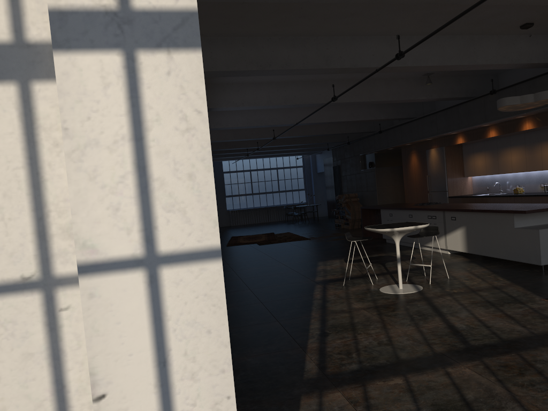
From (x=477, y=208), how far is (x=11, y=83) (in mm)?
8282

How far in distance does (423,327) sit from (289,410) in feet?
7.19

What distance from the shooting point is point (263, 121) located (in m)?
13.1

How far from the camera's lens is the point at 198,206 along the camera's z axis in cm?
141

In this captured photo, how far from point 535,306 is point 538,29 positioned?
5.21 metres

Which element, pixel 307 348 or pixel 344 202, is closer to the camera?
pixel 307 348

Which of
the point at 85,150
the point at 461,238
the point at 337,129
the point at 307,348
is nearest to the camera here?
the point at 85,150

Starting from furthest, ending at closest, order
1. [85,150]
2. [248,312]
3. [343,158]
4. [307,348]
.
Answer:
1. [343,158]
2. [248,312]
3. [307,348]
4. [85,150]

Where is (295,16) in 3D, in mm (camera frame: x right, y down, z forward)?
(11, -2745, 6537)

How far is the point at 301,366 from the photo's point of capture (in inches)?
168

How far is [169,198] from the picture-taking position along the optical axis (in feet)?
4.55

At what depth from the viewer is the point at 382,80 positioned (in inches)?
428

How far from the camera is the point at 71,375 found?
57.5 inches

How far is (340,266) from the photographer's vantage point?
371 inches

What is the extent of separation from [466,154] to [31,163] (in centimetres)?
1307

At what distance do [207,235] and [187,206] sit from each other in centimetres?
10

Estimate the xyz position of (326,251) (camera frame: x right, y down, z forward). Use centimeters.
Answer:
(80, 90, 1185)

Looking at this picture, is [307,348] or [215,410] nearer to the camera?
[215,410]

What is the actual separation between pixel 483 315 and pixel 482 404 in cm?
222

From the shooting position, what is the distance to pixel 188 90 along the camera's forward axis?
54.8 inches

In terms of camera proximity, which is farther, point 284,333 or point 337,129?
point 337,129

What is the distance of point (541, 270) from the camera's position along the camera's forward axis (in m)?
7.39

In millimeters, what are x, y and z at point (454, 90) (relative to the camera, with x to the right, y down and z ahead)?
(3837, -2996, 11343)
